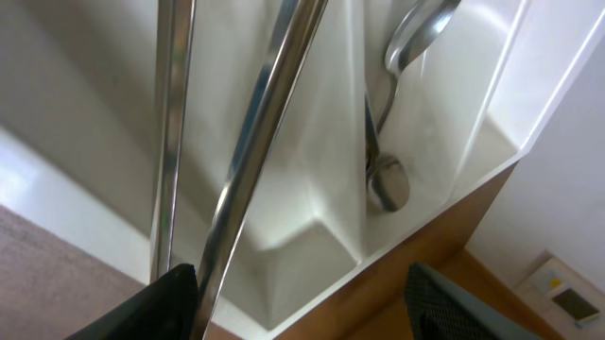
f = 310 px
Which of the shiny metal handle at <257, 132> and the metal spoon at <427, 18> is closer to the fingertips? The shiny metal handle
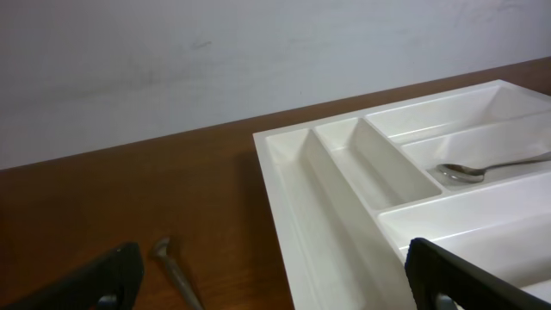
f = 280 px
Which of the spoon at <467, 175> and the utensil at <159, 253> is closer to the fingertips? The utensil
